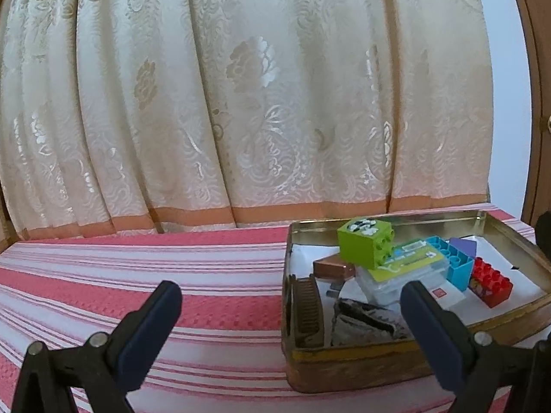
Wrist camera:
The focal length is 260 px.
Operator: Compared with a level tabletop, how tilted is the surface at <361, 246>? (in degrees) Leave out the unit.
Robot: 87
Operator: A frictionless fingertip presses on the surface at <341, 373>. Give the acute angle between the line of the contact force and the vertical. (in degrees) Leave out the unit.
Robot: 89
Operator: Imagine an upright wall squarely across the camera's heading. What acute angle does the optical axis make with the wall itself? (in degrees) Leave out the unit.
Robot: 70
